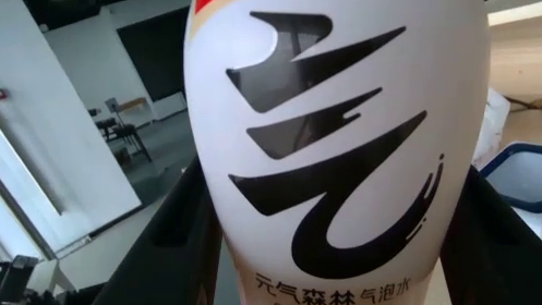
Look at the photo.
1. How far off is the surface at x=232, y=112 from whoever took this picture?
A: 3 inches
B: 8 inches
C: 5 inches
A: 3 inches
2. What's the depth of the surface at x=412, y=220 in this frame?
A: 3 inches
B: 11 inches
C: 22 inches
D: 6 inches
A: 3 inches
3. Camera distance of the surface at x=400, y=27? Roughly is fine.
2 inches
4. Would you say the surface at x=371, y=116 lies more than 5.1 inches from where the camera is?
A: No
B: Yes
A: No
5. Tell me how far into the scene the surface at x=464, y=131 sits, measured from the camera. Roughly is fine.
3 inches
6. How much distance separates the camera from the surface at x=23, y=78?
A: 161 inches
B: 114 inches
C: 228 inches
B: 114 inches
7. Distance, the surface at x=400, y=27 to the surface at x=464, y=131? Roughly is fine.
1 inch
